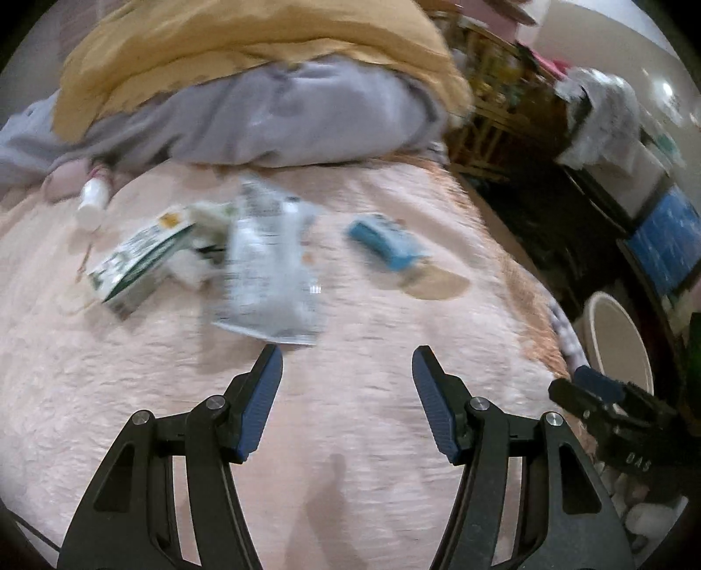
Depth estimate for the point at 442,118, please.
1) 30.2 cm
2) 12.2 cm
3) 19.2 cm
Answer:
1)
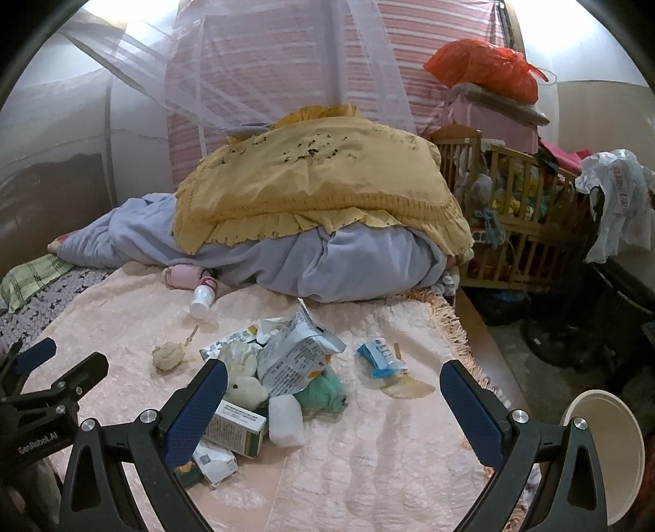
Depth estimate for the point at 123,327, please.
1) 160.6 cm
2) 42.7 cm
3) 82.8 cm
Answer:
2)
